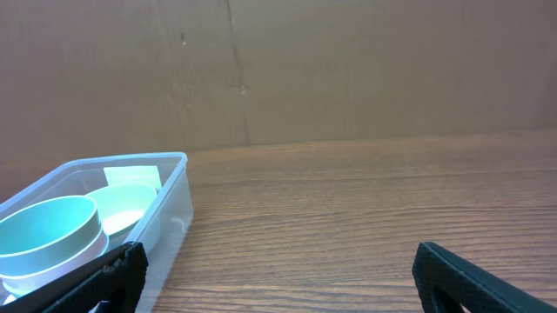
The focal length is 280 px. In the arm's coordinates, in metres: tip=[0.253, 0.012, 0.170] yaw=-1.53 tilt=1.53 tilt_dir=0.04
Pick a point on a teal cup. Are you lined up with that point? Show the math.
Teal cup: pixel (47, 231)
Going straight down, the gripper lands: below the image
Error right in the image ≈ -0.222 m
Error up in the image ≈ 0.128 m
Image right, in the arm's axes = (cos(yaw), sin(yaw)) = (cos(-1.53), sin(-1.53)) = (0.041, -0.999)
Image up, in the arm's axes = (-sin(yaw), cos(yaw)) = (0.999, 0.041)
Move = error right × image right + error up × image up = -0.222 × (0.041, -0.999) + 0.128 × (0.999, 0.041) = (0.119, 0.227) m
New position = tip + move = (0.253, 0.012) + (0.119, 0.227) = (0.372, 0.239) m
Length of the move = √(0.119² + 0.227²) = 0.256 m
Lined up (within 0.02 m)? 0.256 ≥ 0.02, so no
